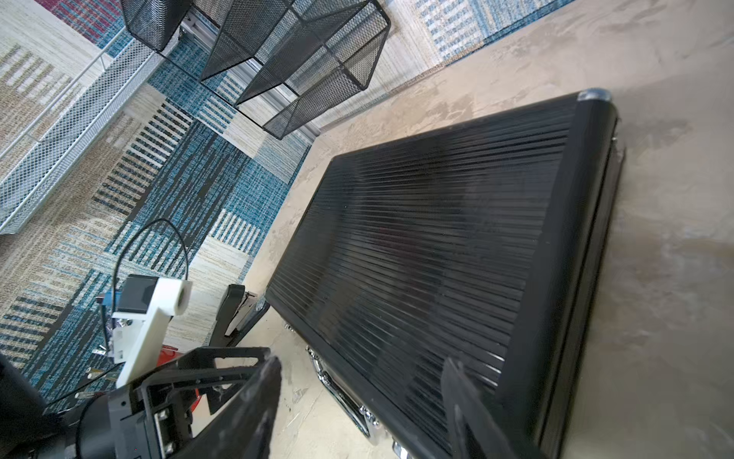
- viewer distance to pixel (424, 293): 173 mm.
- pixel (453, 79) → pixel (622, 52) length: 184 mm.
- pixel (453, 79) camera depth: 361 mm.
